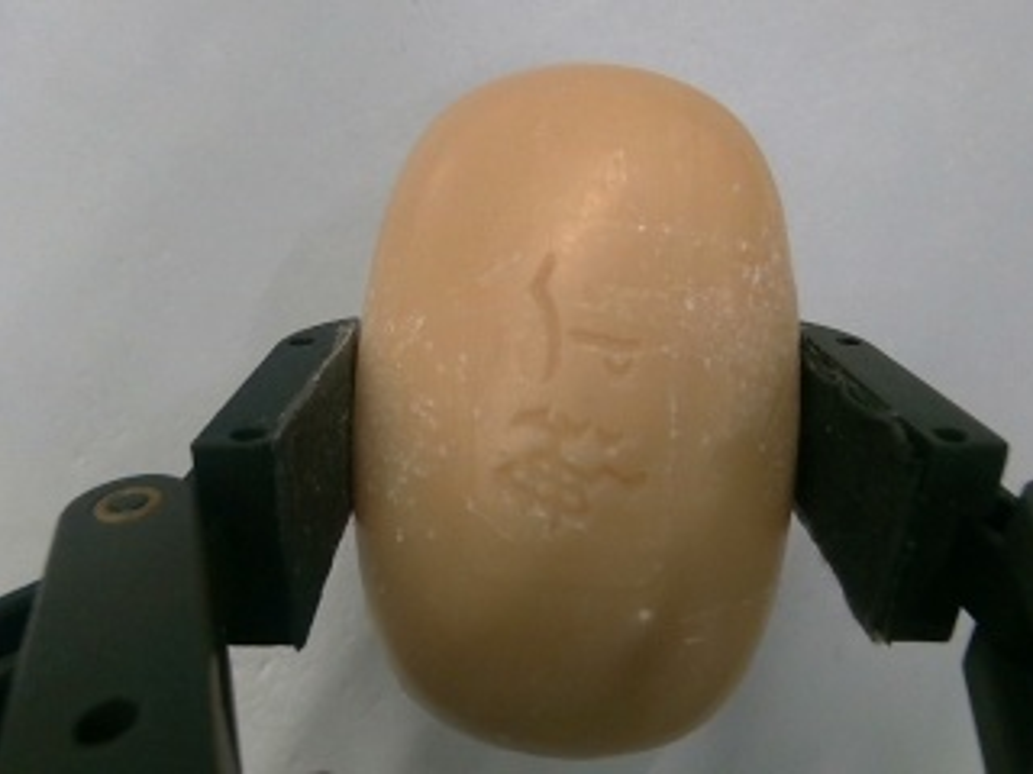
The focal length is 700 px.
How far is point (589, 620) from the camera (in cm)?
8.1
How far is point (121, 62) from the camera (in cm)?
14.2
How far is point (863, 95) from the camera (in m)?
0.135
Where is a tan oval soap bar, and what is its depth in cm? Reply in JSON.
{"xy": [576, 359], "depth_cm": 7.9}
